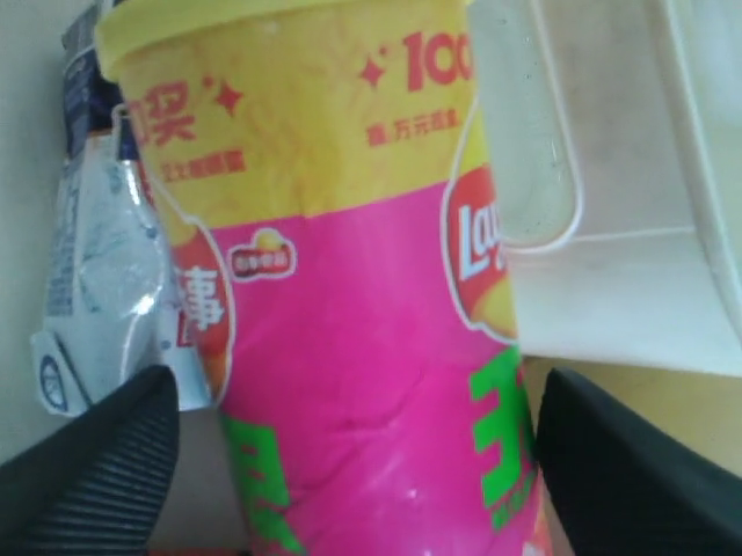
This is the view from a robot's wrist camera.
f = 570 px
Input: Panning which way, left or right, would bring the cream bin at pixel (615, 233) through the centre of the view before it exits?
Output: right
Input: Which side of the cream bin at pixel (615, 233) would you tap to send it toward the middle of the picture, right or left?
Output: right
